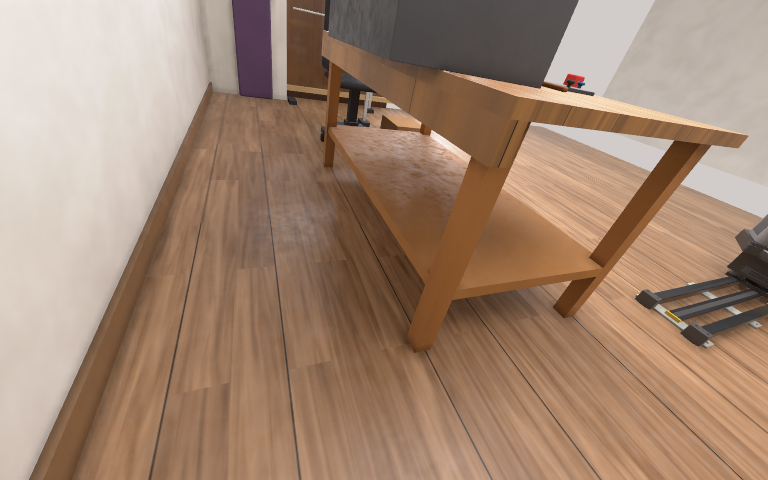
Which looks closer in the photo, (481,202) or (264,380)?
(481,202)

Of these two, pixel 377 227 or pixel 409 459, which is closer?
pixel 409 459

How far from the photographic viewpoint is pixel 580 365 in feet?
3.37

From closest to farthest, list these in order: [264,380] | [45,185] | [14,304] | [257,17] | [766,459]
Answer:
[14,304] → [45,185] → [264,380] → [766,459] → [257,17]

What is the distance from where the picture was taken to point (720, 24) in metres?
4.78

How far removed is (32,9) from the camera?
1.891ft

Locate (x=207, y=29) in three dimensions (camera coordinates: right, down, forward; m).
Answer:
(-1.660, -1.979, 2.794)

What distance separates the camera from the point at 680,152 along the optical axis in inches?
33.36

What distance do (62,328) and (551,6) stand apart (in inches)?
49.28

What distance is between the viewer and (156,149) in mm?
1253

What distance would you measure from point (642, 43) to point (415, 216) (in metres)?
7.67

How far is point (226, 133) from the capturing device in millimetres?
2194

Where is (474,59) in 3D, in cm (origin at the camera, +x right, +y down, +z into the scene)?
(20.7, -41.4, 68.1)

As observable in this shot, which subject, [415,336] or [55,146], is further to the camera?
[415,336]

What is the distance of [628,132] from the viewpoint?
61.9cm

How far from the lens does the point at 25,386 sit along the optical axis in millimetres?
503

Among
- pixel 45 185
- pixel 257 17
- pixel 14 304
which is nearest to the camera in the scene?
pixel 14 304

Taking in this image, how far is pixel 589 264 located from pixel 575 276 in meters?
0.10

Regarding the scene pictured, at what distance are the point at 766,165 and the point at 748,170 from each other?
181 millimetres

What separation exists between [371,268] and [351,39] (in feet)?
2.61

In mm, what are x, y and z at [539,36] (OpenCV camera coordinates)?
(367, -481, 702)

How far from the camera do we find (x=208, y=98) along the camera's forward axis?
8.927ft

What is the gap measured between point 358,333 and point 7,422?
2.338ft
